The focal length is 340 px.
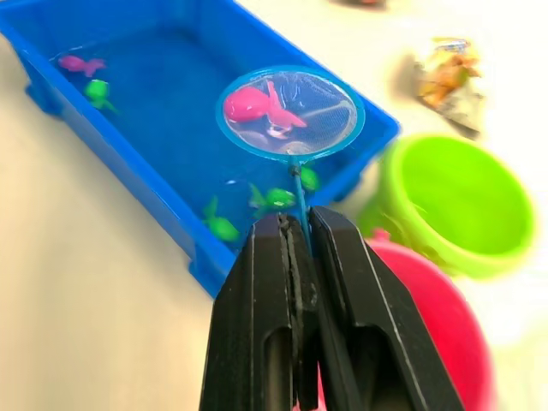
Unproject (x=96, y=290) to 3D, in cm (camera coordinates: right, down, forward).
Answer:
(-11.9, 5.9, 22.2)

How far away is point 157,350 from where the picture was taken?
0.683ft

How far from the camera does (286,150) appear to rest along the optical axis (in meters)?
0.172

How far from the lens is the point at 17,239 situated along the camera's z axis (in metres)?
0.229

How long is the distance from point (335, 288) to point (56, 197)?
256 mm

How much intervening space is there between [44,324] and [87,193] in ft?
0.314

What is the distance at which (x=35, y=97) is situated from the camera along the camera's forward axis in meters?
0.271

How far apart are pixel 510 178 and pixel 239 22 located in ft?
0.858

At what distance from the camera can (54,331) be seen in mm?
206

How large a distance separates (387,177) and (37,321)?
24.5 cm

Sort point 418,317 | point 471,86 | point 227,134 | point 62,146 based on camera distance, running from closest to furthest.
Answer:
point 418,317 < point 227,134 < point 62,146 < point 471,86

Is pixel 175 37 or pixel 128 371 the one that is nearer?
pixel 128 371

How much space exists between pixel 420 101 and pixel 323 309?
411 mm

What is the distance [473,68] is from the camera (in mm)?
376

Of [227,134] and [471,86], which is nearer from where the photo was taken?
[227,134]

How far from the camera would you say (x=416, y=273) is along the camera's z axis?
0.652ft

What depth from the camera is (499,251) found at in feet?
0.765

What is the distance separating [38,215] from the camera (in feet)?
0.787

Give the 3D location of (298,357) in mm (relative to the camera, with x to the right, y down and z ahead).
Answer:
(5, 29, 61)

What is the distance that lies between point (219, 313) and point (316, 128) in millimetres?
134

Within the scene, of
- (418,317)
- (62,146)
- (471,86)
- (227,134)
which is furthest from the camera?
(471,86)

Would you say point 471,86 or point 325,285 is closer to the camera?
point 325,285

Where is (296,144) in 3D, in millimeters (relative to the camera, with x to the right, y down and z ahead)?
(12, -30, 174)
